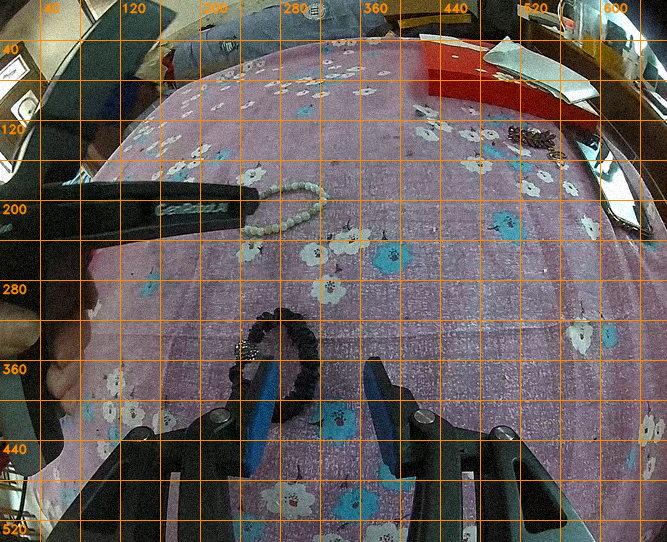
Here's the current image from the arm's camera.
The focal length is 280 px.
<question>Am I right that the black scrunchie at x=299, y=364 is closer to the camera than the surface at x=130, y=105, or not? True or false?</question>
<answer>true</answer>
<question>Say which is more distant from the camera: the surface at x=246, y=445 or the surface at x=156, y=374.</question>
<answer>the surface at x=156, y=374</answer>
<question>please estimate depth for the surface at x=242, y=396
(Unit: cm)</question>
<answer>8.4 cm</answer>
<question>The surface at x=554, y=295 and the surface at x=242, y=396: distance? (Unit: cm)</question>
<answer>17.6 cm</answer>
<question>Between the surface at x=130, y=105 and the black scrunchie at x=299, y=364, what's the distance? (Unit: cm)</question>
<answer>204.7 cm</answer>
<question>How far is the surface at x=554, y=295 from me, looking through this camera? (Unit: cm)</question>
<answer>12.8 cm</answer>
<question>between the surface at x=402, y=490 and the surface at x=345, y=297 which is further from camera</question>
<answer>the surface at x=345, y=297</answer>
